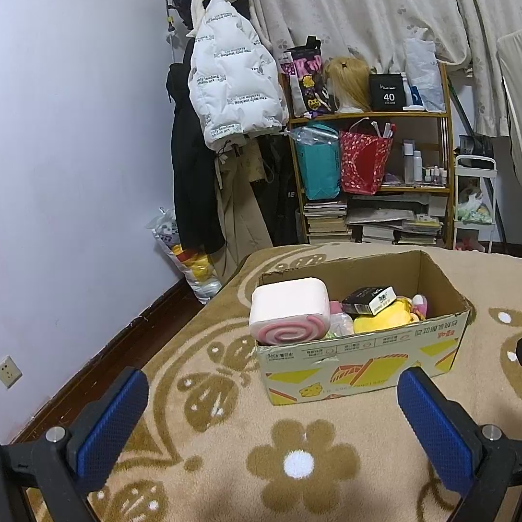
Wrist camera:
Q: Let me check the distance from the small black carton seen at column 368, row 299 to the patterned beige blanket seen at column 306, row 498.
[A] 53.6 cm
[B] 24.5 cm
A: B
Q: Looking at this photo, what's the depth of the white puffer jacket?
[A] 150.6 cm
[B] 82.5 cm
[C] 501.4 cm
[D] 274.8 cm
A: B
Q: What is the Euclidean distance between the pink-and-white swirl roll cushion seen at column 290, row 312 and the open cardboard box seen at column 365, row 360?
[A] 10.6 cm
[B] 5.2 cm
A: A
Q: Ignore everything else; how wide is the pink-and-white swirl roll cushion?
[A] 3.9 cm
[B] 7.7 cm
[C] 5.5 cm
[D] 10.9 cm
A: B
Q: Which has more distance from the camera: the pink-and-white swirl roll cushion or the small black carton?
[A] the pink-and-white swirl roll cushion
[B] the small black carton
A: B
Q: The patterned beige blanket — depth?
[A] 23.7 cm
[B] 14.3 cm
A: A
